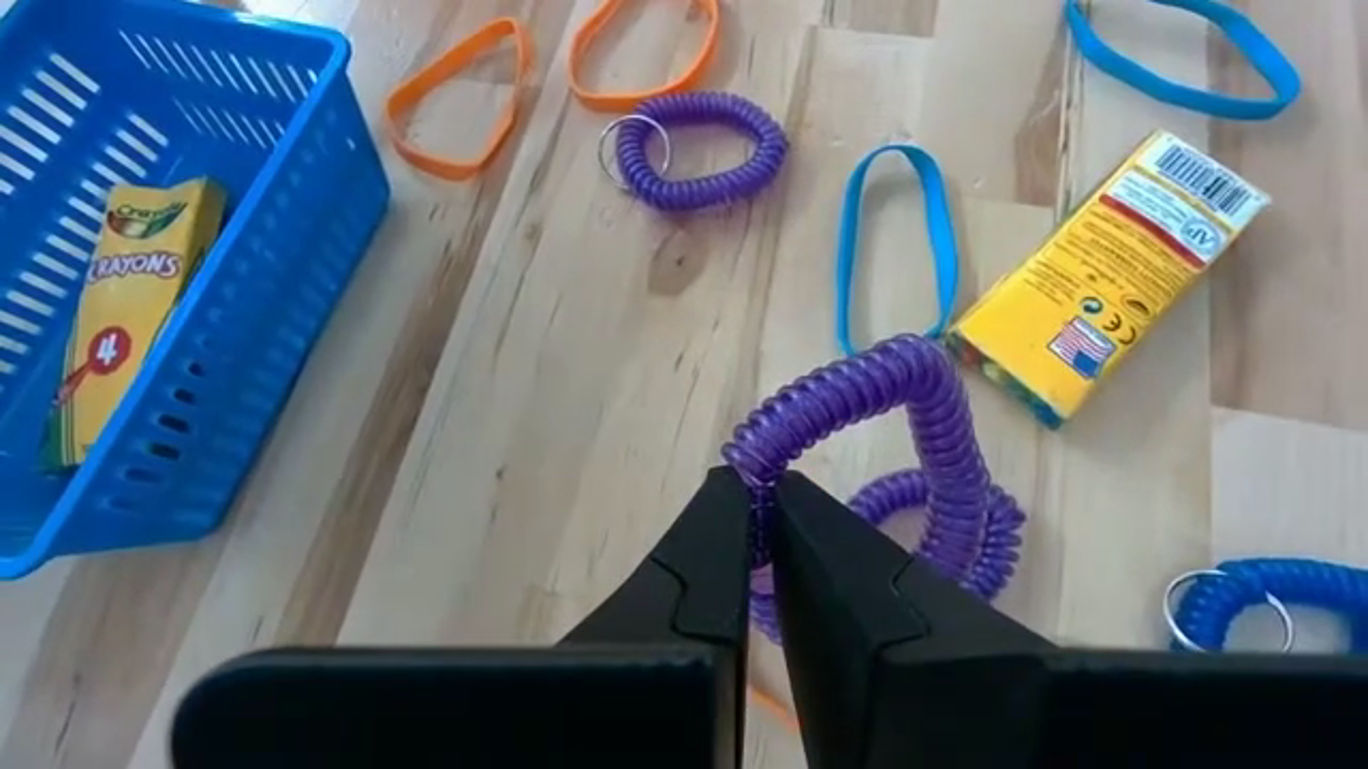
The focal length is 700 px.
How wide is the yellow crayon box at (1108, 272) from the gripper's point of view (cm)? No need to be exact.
Around 4cm across.

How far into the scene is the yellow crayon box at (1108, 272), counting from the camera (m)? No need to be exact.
It's roughly 0.19m from the lens.

